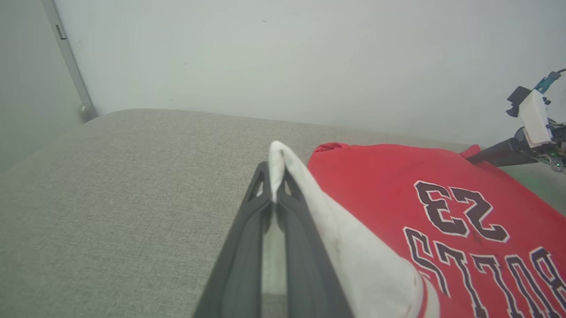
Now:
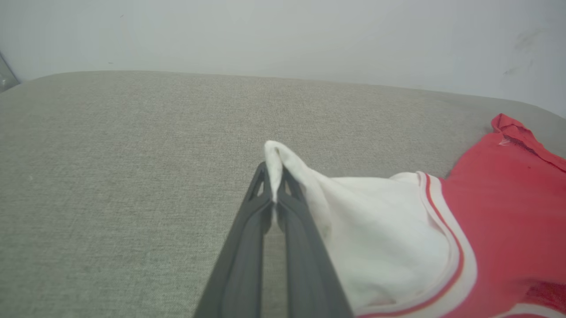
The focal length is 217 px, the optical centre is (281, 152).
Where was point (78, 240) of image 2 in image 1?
[145, 260]
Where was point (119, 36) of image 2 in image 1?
[181, 79]
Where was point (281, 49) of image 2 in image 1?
[318, 96]
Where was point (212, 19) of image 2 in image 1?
[259, 69]
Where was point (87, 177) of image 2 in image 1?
[154, 207]
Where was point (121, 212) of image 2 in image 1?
[179, 241]
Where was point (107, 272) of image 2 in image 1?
[166, 291]
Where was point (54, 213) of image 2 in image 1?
[128, 235]
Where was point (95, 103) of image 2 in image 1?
[162, 140]
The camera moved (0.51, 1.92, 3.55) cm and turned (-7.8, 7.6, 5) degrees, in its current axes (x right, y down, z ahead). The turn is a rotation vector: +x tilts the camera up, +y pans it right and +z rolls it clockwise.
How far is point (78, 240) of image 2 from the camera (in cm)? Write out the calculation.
In image 1: (145, 260)
Lens distortion: too large to triangulate
Depth ≈ 13.7 cm
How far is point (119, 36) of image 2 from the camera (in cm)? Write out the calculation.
In image 1: (181, 79)
Lens distortion: too large to triangulate
Depth ≈ 49.4 cm
